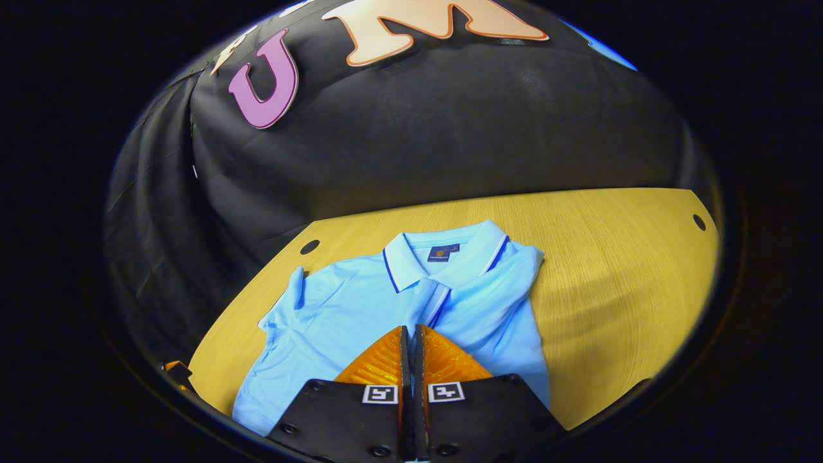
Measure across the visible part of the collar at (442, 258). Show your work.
Actual size ~ 14.9 cm
Edge pixels: (386, 266), (500, 250)
Size in pixels = sqrt((500 - 386)**2 + (266 - 250)**2) = 115 px
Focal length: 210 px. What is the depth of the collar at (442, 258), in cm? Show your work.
Distance from the camera = focal length * actual size / size in pixels = 210 * 14.9 / 115 = 27.2 cm
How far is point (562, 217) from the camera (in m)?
0.243
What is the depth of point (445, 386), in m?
0.061
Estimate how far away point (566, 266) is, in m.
0.177
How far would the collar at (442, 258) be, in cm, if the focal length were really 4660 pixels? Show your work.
Distance from the camera = focal length * actual size / size in pixels = 4660 * 14.9 / 115 = 603.8 cm
